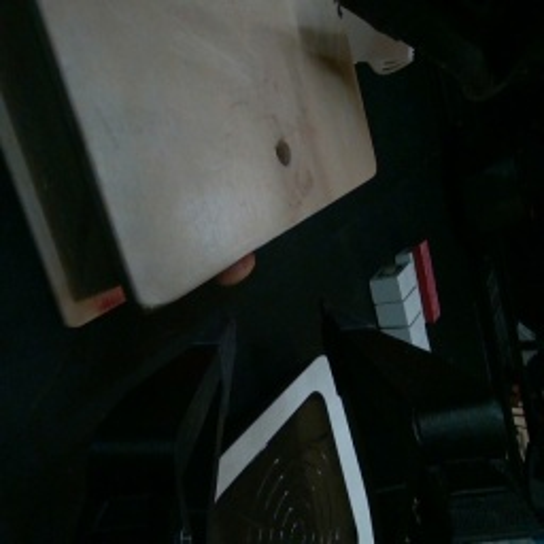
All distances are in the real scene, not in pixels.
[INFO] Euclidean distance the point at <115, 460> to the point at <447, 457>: 7cm
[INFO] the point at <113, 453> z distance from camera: 7cm
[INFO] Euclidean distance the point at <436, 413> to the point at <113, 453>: 7cm
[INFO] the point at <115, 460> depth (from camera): 7cm
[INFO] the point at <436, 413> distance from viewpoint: 7cm
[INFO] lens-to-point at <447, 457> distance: 7cm
